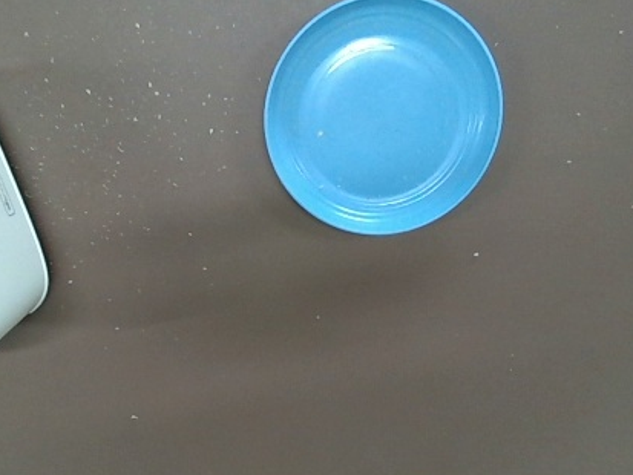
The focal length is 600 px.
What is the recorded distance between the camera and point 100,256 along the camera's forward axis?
54.6 centimetres

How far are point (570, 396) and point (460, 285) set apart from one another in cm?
17.4

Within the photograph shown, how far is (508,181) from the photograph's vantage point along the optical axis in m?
0.553

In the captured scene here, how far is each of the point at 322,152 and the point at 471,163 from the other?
12.8 centimetres

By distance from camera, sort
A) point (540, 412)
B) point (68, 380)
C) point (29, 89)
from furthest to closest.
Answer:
point (540, 412) > point (68, 380) > point (29, 89)

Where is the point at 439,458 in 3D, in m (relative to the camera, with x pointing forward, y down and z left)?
(0.630, 0.236, -0.130)

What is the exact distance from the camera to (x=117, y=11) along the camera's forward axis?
491 millimetres

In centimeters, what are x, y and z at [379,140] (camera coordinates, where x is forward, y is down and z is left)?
(52.8, -8.4, -5.4)

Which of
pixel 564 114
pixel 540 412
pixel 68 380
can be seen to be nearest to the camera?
pixel 564 114

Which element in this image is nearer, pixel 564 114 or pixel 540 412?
pixel 564 114

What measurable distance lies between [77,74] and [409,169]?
0.983ft

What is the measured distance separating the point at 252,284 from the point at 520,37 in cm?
31.6

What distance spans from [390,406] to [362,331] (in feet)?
0.297

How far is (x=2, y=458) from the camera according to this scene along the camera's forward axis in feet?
1.959

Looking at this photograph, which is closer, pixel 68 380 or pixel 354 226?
pixel 354 226

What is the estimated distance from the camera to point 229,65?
510mm

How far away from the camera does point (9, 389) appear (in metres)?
0.576

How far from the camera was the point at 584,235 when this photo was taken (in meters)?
0.572

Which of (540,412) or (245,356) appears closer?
(245,356)

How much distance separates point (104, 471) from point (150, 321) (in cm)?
18.8

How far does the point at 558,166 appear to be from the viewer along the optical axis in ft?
1.814

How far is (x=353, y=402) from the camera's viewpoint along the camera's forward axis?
0.605 meters

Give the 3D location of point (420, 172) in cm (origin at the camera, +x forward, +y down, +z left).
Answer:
(53.6, -5.7, -9.1)
